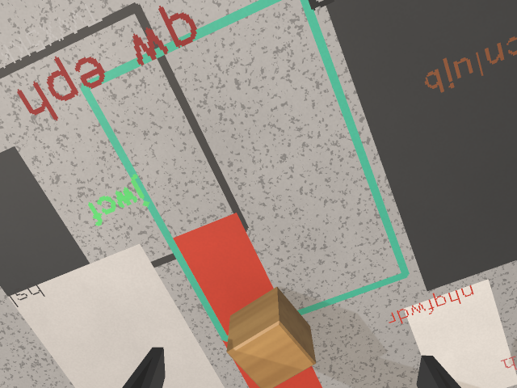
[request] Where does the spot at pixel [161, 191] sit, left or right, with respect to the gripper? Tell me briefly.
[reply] From the hand's current position, the spot at pixel [161, 191] is to the left.
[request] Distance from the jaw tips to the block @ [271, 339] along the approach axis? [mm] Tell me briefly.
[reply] The remaining forward travel before the fingers are even with the block @ [271, 339] is 8 mm.
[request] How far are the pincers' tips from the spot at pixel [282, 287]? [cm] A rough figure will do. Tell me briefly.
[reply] Straight-line range from the fingertips to the spot at pixel [282, 287]: 3 cm.
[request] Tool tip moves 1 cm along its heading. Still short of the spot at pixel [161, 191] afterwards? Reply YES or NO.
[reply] YES.
